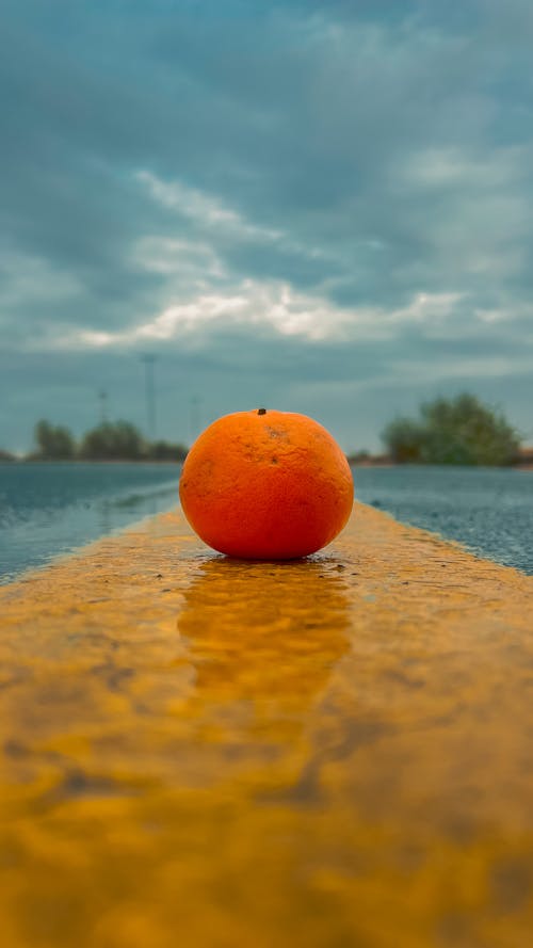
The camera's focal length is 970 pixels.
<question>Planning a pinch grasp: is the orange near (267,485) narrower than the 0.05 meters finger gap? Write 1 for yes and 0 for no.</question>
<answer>0</answer>
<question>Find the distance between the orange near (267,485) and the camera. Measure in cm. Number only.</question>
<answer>39.3</answer>
